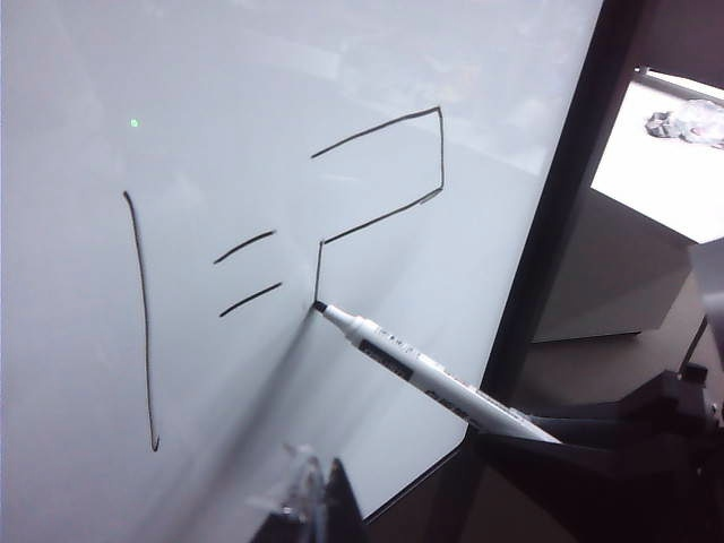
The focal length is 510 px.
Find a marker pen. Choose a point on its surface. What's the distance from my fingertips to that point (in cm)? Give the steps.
Where the fingertips would meet: at (321, 478), depth ≈ 9.5 cm
Marker pen: at (468, 402), depth ≈ 23.1 cm
Ahead = object depth − fingertip depth = 23.1 − 9.5 = 13.6 cm
Right of the fingertips ≈ 5.3 cm
Down from the fingertips ≈ 2.0 cm
Total distance = √(ahead² + right² + down²) = √(13.6² + 5.3² + 2.0²) = 14.7 cm
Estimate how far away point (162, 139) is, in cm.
16.5
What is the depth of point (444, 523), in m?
0.65
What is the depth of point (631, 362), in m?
1.60
